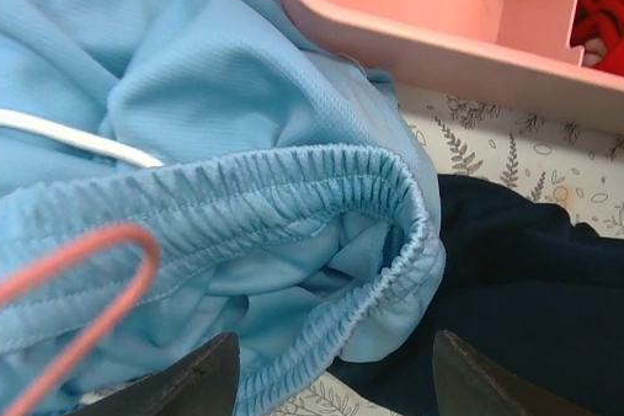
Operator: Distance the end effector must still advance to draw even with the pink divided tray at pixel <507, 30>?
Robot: ~6.5 inches.
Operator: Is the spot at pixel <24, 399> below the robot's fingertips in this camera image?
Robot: Yes.
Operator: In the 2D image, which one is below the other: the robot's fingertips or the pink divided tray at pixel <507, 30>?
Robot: The robot's fingertips.
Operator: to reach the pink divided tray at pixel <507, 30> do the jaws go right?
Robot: Yes.
